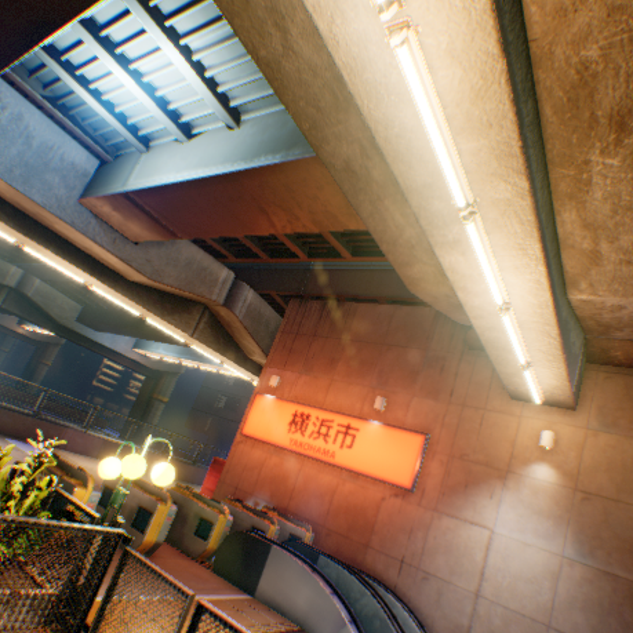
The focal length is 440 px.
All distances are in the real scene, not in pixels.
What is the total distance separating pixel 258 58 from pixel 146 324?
85.4 feet

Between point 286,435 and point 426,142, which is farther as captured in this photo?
point 286,435

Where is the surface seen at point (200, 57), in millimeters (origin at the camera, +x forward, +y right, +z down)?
(9018, -2254, -4958)

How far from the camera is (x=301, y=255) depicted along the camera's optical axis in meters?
15.1

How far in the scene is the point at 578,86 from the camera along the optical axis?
15.1ft

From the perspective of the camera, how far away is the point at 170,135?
11.8 m

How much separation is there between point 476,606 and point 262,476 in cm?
745

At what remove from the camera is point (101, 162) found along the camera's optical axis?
13870mm

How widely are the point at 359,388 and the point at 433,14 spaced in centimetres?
1155

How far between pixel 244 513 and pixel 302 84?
10.0 metres

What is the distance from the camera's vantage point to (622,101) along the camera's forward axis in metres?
4.58

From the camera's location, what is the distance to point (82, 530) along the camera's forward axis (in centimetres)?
423

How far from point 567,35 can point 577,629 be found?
34.9ft

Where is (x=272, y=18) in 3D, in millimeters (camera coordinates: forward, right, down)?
(5087, -484, -3181)

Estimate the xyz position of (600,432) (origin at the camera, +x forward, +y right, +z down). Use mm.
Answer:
(10365, 6725, 2785)

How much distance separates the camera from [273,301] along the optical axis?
2048 cm

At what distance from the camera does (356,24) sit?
4135 mm

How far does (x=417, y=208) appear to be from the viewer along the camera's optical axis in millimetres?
6071

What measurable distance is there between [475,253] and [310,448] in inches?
370

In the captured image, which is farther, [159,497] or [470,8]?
[159,497]

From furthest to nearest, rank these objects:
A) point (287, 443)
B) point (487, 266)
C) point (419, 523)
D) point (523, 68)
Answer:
point (287, 443) > point (419, 523) > point (487, 266) > point (523, 68)

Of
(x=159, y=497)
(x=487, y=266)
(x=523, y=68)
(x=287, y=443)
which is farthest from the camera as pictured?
(x=287, y=443)
